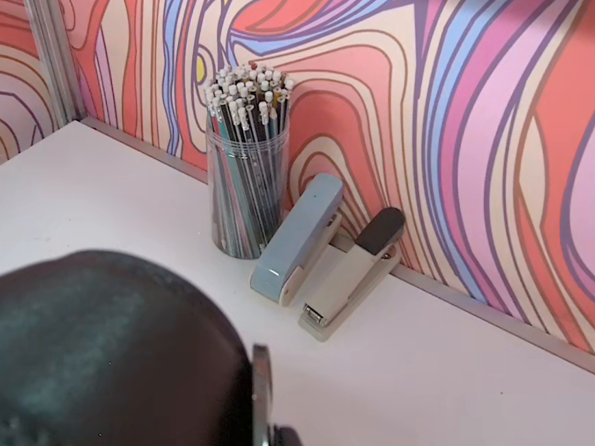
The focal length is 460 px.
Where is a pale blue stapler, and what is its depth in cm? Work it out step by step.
Location: (287, 258)
Edges: (264, 296), (339, 179)
Size in pixels = √((339 - 264)² + (296 - 179)²) = 139 px
True size ≈ 15.1 cm
Depth = focal length · true size / size in pixels = 460 · 15.1 / 139 = 50.0 cm
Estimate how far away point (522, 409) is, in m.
0.406
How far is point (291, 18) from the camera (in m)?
0.481
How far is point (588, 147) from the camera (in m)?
0.384
